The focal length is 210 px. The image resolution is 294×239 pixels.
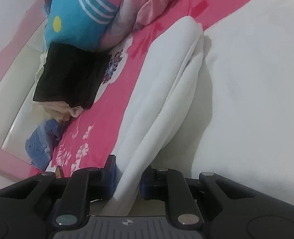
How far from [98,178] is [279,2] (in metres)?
0.210

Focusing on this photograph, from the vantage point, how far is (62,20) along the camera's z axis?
618mm

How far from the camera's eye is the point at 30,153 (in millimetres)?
777

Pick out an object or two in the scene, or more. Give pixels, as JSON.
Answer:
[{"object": "white garment", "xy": [166, 91]}]

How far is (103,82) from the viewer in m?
0.648

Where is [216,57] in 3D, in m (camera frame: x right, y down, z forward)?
(0.069, -0.060, 0.192)

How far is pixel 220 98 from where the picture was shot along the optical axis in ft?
0.517

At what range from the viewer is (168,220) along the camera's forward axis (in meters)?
0.063

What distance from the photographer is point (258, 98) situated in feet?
0.410

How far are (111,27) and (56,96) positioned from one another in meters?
0.282

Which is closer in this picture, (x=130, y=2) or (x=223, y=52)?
(x=223, y=52)

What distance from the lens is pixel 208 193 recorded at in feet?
0.255

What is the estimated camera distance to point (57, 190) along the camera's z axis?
8.0 cm

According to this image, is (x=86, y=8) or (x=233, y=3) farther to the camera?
(x=86, y=8)

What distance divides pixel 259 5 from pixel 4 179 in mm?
1309

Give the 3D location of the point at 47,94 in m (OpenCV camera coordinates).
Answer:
(-0.328, -0.082, 0.634)

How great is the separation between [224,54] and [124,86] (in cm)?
28.1

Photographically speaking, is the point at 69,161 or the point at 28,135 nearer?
the point at 69,161
